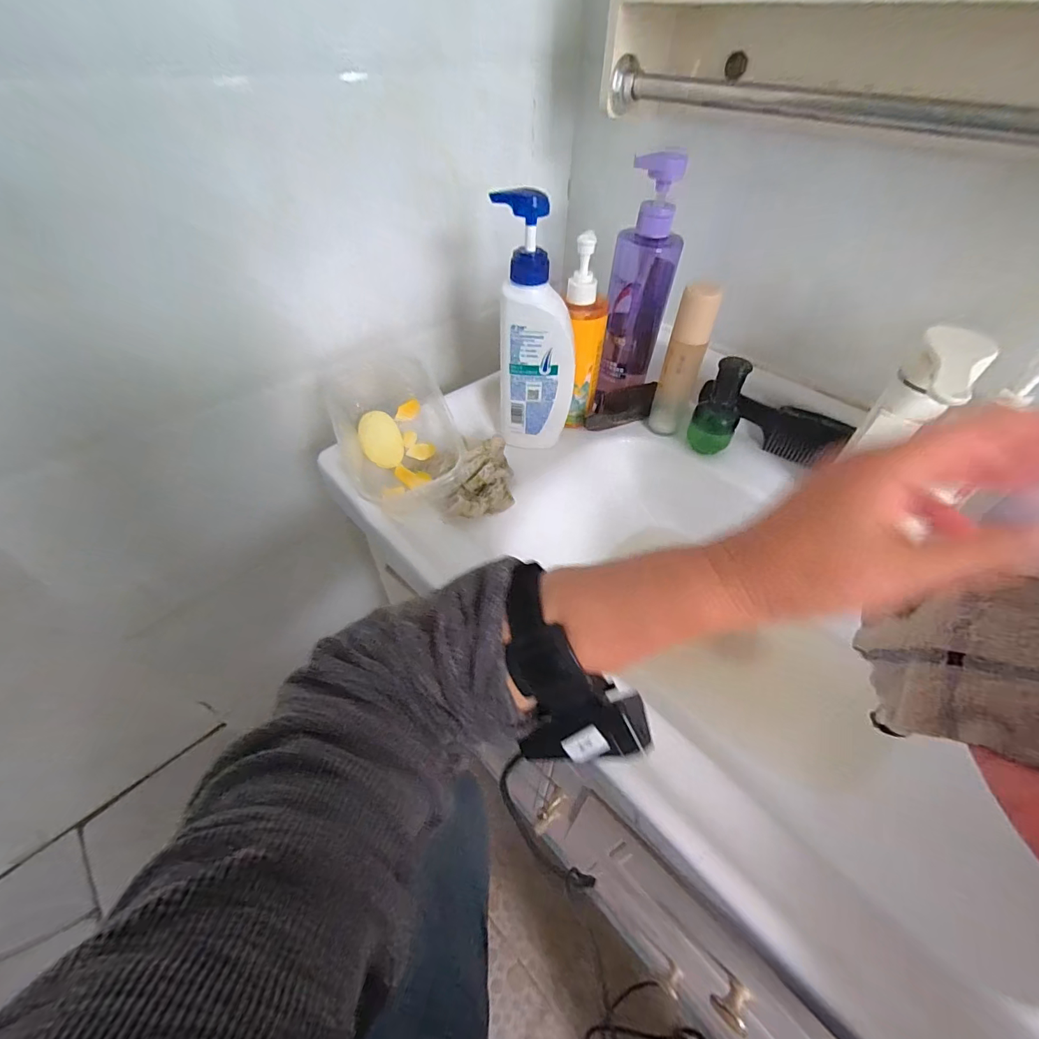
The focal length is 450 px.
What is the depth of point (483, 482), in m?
0.45
